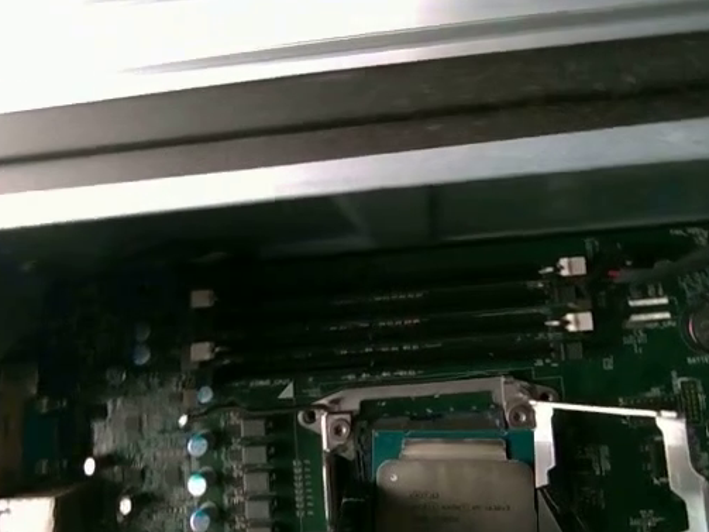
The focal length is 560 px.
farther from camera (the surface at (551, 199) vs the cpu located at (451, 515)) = surface at (551, 199)
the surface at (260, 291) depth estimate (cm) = 23.6
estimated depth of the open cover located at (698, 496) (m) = 0.155
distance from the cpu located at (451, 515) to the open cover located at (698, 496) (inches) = 3.0
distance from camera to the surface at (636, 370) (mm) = 213
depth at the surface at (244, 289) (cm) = 23.6
